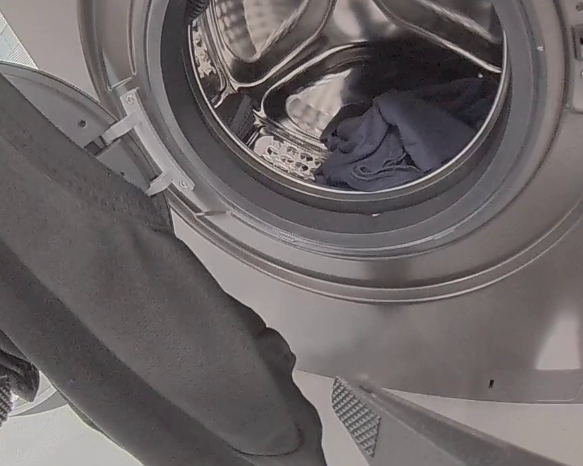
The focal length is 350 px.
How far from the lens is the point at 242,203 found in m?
0.379

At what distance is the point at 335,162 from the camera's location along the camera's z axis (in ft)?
1.546

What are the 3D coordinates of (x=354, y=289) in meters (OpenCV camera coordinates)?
(0.071, 0.063, 0.406)

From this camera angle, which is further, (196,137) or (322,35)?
(322,35)

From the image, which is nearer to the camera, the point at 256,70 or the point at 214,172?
the point at 214,172

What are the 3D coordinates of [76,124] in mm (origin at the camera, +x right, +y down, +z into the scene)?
(-197, -104, 275)

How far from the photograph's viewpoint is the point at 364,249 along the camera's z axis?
0.359 meters

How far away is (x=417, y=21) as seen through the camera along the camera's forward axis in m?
0.436

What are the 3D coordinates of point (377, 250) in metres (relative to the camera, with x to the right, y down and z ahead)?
(0.083, 0.016, 0.352)

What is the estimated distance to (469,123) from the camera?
399mm

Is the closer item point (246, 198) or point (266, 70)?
point (246, 198)

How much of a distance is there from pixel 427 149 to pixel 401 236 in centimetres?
11.8

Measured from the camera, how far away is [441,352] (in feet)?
1.407

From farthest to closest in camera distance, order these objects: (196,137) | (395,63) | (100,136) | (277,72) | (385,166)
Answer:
(277,72), (395,63), (385,166), (196,137), (100,136)

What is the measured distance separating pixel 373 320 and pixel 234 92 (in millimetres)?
443

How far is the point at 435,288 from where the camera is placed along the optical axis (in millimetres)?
361

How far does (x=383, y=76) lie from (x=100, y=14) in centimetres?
39.9

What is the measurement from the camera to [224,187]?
0.369 meters

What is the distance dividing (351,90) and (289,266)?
30.2cm

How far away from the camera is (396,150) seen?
411mm

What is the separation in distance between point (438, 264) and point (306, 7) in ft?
1.254

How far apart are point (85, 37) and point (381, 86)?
0.415 m

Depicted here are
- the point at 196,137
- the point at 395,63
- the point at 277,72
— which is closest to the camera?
the point at 196,137
